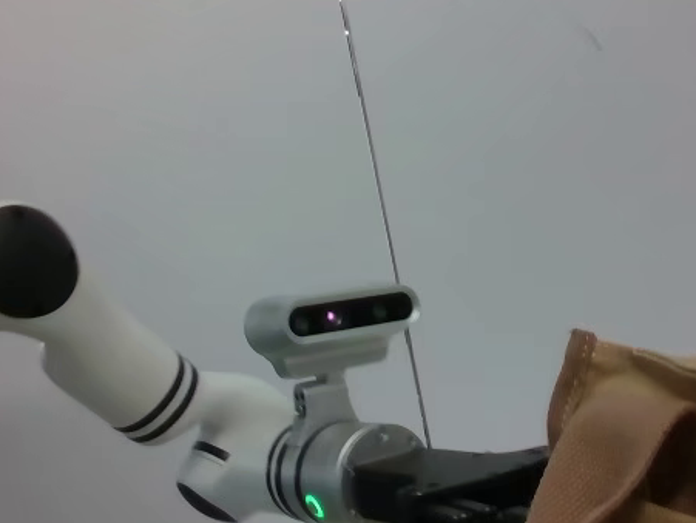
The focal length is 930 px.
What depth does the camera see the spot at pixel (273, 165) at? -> 0.895 m
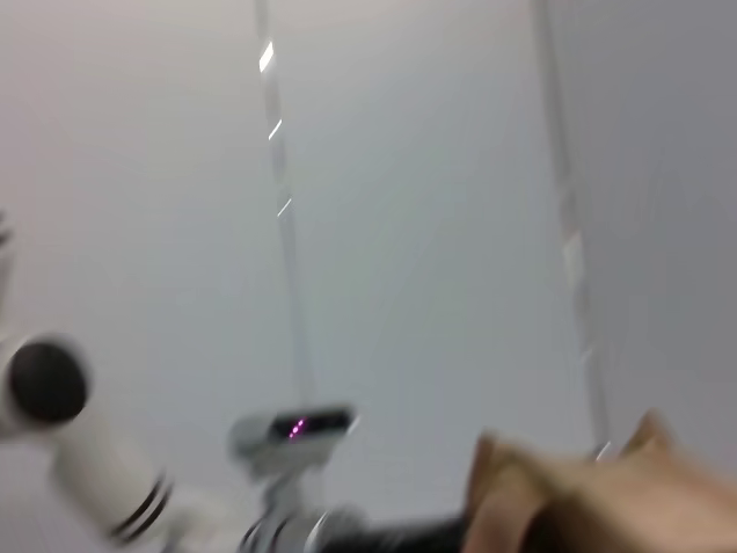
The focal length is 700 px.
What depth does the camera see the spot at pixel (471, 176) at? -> 1.003 m
